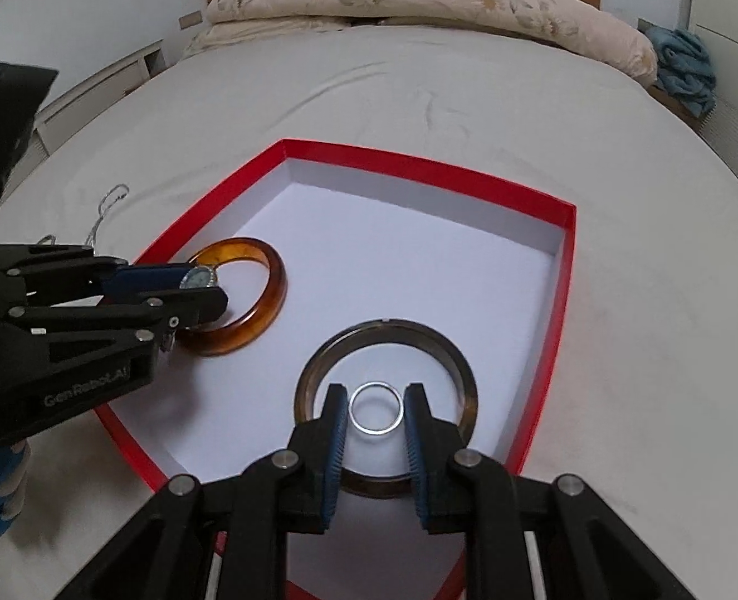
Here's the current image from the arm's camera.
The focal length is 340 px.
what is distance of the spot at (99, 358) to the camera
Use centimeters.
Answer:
About 7.7 centimeters.
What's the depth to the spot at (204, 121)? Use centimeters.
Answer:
Around 39.1 centimeters.
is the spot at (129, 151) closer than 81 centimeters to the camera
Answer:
Yes
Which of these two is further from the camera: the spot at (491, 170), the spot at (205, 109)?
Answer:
The spot at (205, 109), it's more distant.
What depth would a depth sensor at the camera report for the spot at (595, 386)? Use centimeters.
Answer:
Around 13.5 centimeters.
